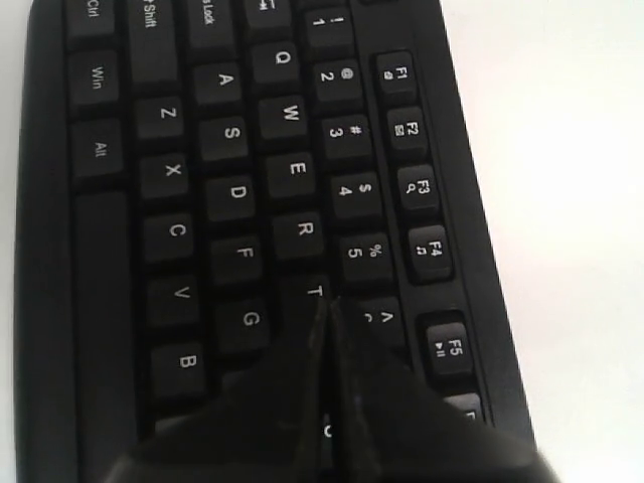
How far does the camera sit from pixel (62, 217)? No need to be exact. The depth is 15 cm.
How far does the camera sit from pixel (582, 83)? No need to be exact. The depth is 18 cm.
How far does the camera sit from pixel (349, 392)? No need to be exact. The depth is 7 cm.
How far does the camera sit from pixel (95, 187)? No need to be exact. The depth is 15 cm.
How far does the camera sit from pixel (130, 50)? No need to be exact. The depth is 16 cm.
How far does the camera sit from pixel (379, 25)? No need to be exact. The depth is 16 cm.
